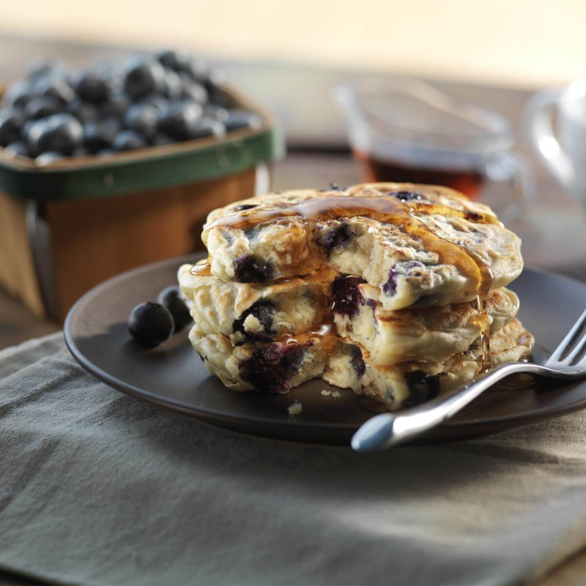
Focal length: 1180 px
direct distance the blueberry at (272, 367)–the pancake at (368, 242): 5 centimetres
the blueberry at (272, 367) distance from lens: 37 centimetres
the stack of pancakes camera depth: 37 centimetres
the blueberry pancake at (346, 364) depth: 38 centimetres
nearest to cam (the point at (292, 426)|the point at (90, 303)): the point at (292, 426)
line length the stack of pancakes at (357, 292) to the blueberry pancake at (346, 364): 2 centimetres
